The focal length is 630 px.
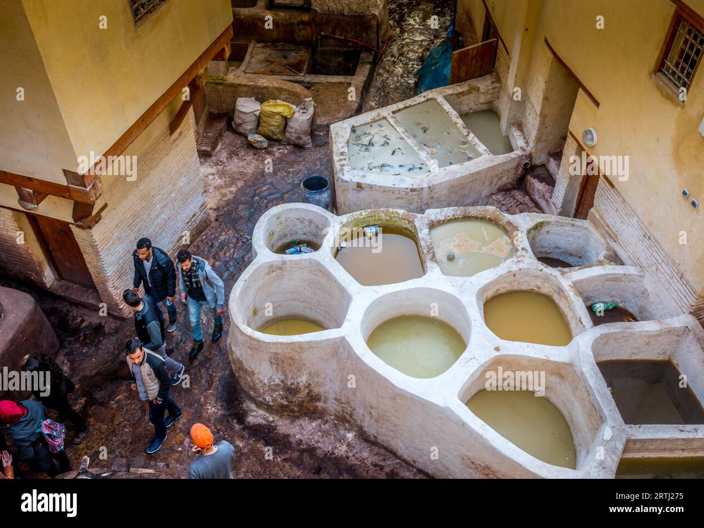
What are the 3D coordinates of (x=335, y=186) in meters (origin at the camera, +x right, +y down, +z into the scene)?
(-0.27, -1.24, 10.05)

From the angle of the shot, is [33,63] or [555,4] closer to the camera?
[33,63]

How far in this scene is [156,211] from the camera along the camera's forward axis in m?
9.09

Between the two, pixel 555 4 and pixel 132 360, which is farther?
pixel 555 4

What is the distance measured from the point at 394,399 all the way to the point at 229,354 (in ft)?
7.87

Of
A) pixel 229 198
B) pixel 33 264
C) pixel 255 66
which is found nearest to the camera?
pixel 33 264

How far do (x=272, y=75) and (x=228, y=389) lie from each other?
7826mm

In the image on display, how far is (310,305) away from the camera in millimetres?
8836

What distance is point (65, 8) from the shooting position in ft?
19.3

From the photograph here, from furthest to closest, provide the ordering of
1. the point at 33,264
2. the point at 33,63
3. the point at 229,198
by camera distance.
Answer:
1. the point at 229,198
2. the point at 33,264
3. the point at 33,63

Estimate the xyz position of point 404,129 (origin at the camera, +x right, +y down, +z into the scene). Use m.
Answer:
(0.90, -2.31, 10.77)

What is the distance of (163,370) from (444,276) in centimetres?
360

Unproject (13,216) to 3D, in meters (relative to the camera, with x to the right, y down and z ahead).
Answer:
(-4.43, -0.62, 8.21)

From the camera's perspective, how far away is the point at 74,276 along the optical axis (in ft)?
29.8

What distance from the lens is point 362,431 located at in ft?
25.7

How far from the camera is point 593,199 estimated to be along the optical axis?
29.2ft

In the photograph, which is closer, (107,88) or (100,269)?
(107,88)

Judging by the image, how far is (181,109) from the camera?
348 inches

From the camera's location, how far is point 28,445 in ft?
21.2

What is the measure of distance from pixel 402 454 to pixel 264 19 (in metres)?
10.8

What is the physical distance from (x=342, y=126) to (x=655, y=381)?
244 inches

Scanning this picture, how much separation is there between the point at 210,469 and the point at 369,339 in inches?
114

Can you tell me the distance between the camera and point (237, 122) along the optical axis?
12.4 m
